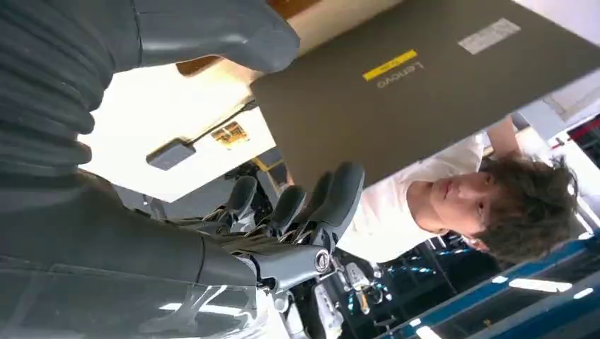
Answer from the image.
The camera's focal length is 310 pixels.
Question: Estimate how far the card at (230, 133) lies from the sensor at (170, 153) in the physical scene. In mm, please.
Answer: 113 mm

Question: Depth to the sensor at (170, 153), please. In mm, please.
Answer: 518 mm

Question: Tell me how far into the scene the card at (230, 133) sits, measured from the camera. In mm, please.
Answer: 572 mm

Question: Find the depth of pixel (153, 109). In mm, please.
Answer: 430 mm

